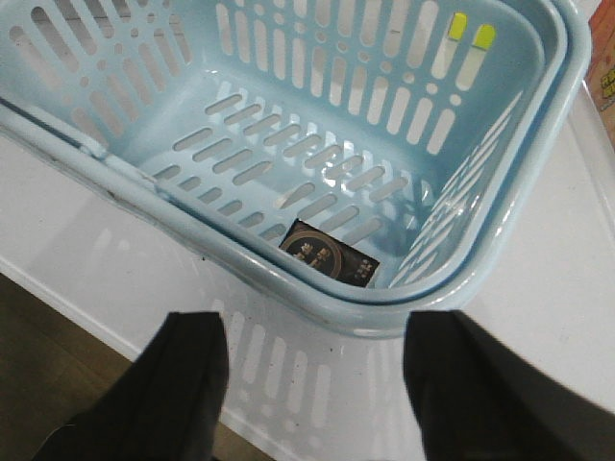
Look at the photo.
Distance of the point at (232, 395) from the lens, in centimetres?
About 34.8 cm
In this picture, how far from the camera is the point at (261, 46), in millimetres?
About 411 mm
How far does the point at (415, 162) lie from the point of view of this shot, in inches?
About 16.2 in
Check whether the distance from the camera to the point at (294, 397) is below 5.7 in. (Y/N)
N
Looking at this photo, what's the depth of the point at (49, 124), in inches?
About 8.7 in
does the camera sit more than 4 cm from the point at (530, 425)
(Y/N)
Y
